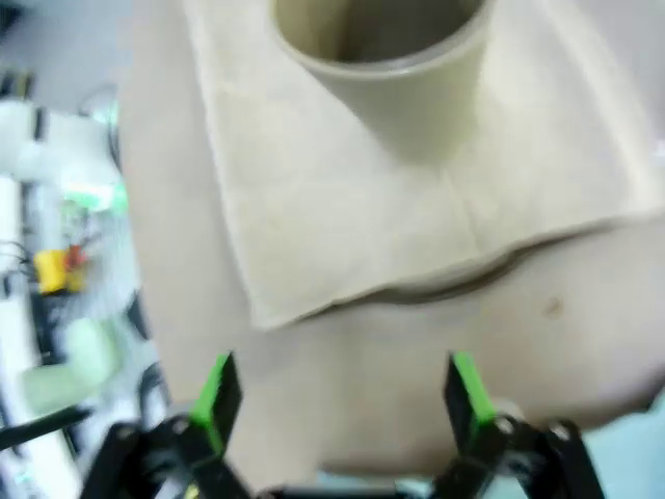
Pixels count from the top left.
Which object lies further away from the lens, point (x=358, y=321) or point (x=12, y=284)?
Farther: point (x=12, y=284)
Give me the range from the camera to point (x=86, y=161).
0.488 m or so.
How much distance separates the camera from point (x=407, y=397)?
About 0.267 m.
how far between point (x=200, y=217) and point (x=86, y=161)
The distance is about 0.327 m.
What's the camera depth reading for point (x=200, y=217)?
About 0.332 m.
